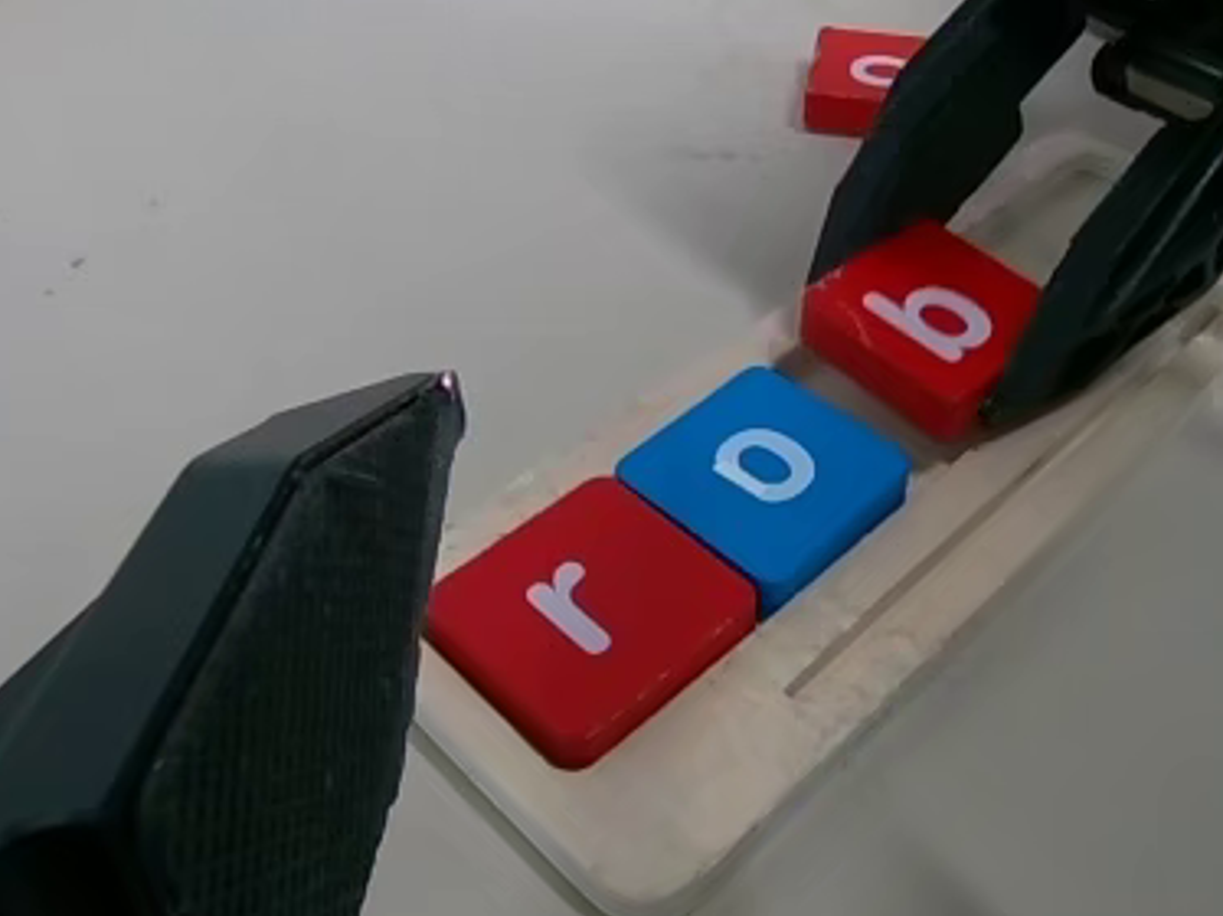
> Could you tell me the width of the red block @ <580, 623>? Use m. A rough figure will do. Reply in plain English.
The span of the red block @ <580, 623> from edge to edge is 0.03 metres.
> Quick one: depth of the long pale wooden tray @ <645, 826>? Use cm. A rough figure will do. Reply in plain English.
The long pale wooden tray @ <645, 826> sits 15 centimetres from the camera.
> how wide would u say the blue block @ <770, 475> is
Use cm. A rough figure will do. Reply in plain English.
A grasp on the blue block @ <770, 475> requires a jaw opening of about 3 centimetres.
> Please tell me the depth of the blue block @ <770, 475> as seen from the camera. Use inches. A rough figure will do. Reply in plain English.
Along the camera's viewing axis, the blue block @ <770, 475> is 7 inches out.
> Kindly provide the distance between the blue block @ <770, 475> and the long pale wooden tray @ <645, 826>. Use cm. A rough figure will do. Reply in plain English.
The long pale wooden tray @ <645, 826> lies at a distance from the blue block @ <770, 475> of about 5 centimetres.
